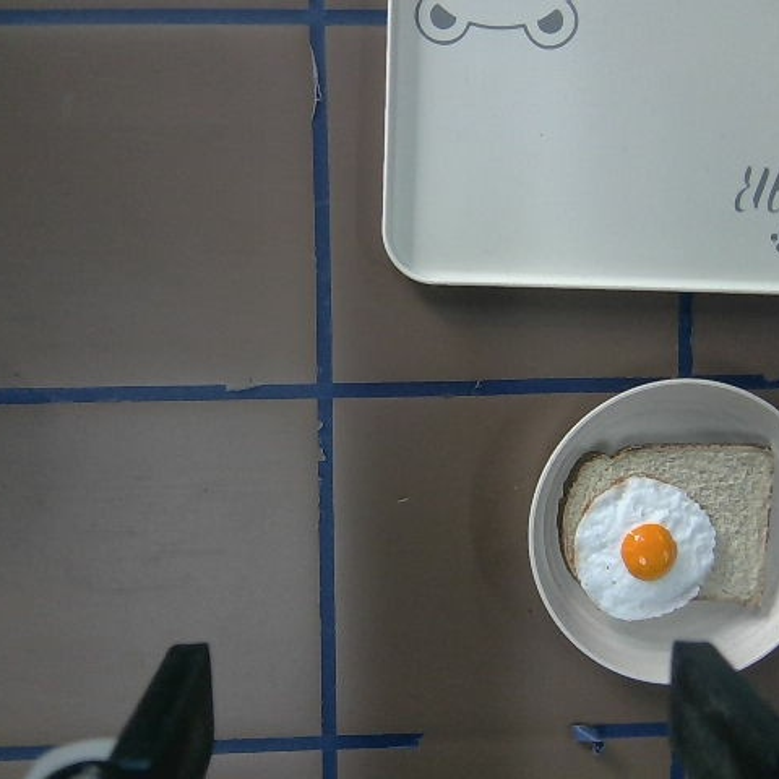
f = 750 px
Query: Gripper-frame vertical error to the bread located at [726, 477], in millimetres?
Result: Down 36 mm.
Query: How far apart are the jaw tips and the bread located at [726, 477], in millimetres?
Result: Around 395 mm.
